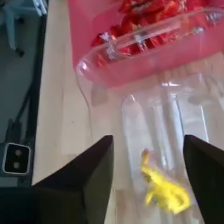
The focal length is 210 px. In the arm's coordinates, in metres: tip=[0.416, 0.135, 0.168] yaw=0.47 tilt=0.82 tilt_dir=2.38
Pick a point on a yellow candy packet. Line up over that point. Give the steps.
Yellow candy packet: at (163, 189)
Where the gripper would land: (187, 174)
Offset right in the image ≈ -0.024 m
Offset up in the image ≈ -0.018 m
Image right, in the arm's axes = (cos(yaw), sin(yaw)) = (cos(0.47), sin(0.47)) = (0.892, 0.453)
Image up, in the arm's axes = (-sin(yaw), cos(yaw)) = (-0.453, 0.892)
Move = offset right × image right + offset up × image up = -0.024 × (0.892, 0.453) + (-0.018) × (-0.453, 0.892) = (-0.013, -0.027) m
Target = tip + move = (0.416, 0.135) + (-0.013, -0.027) = (0.403, 0.108) m
Length of the move = √((-0.013)² + (-0.027)²) = 0.030 m
Lined up already (within 0.02 m)? 0.030 ≥ 0.02, so no
